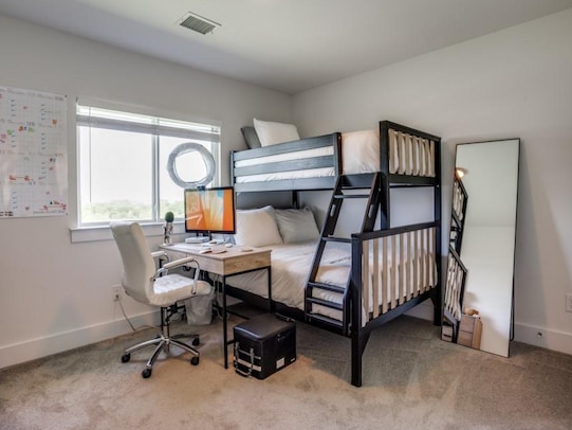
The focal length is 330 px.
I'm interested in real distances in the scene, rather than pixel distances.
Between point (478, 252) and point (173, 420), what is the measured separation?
8.15 feet

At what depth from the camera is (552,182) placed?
2469 mm

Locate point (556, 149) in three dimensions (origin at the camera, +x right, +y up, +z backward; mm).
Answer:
(2030, 490, -2435)

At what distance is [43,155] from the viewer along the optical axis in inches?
97.9

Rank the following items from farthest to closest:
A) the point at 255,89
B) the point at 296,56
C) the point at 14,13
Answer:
the point at 255,89
the point at 296,56
the point at 14,13

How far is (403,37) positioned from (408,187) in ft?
4.47

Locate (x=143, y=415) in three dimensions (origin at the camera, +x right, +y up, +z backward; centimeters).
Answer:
(-79, -110, -184)

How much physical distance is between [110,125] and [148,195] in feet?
2.30

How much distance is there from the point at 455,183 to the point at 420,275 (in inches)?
34.1

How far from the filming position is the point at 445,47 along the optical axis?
2.90 metres

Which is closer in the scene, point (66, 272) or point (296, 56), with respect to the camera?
point (66, 272)

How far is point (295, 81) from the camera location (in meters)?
3.78

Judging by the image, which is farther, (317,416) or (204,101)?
(204,101)

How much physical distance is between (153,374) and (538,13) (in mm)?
3775

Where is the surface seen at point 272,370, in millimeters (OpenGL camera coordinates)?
(-92, -1032, -2222)

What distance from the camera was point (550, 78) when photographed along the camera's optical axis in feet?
7.97

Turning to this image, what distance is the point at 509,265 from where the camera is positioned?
2.54m

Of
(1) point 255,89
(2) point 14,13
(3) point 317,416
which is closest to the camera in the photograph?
(3) point 317,416

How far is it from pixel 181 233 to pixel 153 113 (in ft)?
3.85

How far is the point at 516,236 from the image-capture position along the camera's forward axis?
2.63 metres

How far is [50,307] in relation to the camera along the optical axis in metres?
2.55

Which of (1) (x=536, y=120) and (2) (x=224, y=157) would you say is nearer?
(1) (x=536, y=120)

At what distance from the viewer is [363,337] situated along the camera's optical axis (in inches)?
81.9
